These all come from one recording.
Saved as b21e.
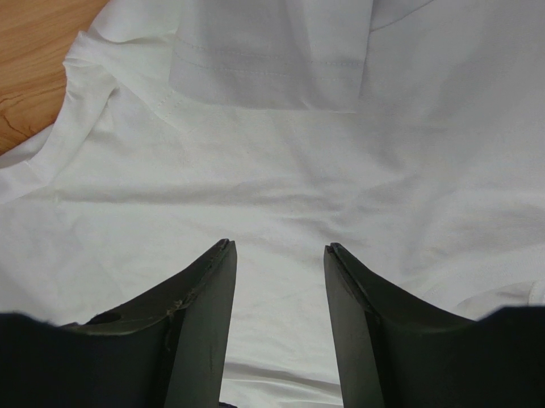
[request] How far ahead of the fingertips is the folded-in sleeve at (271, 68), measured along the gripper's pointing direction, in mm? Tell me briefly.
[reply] Around 60 mm to go.
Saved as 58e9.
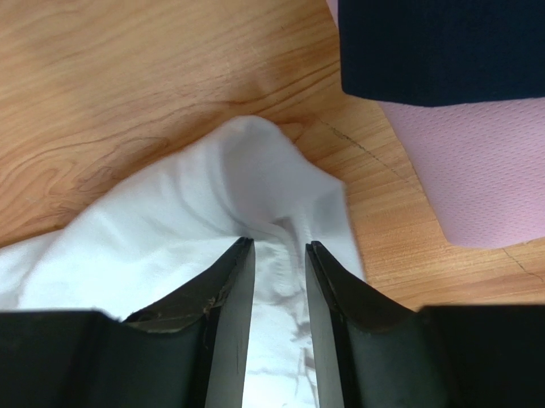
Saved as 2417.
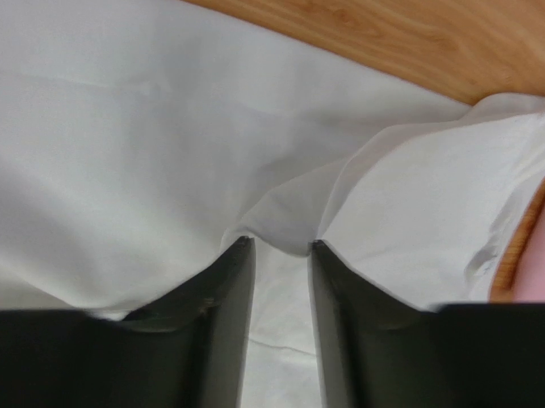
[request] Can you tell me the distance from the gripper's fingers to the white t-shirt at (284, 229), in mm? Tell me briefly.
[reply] About 28 mm.
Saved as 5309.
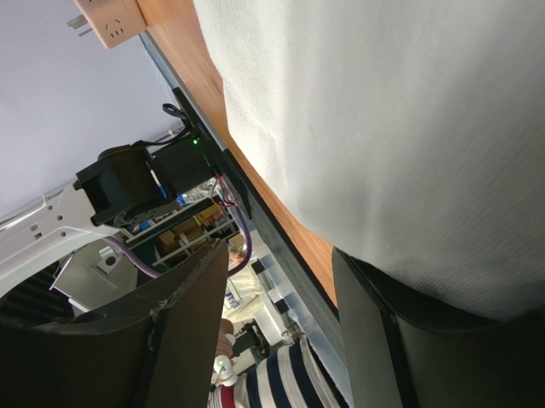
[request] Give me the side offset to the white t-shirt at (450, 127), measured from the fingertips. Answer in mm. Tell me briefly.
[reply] Something like 30 mm right.
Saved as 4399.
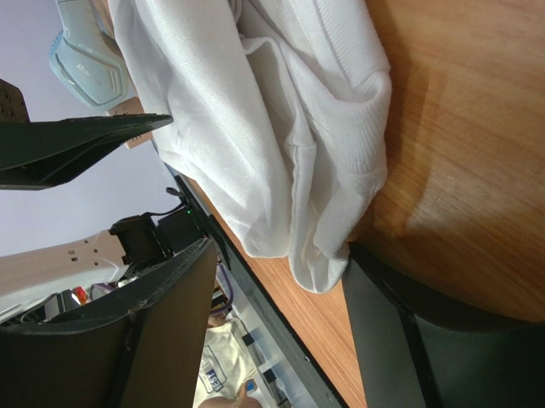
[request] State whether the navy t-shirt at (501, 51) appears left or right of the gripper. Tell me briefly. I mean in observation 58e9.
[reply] Right for the navy t-shirt at (501, 51).
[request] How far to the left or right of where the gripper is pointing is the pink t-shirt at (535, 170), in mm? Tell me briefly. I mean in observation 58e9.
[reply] I'd say 72 mm right.
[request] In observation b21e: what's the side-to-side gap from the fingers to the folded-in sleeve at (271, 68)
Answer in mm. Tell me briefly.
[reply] Just about 3 mm left.
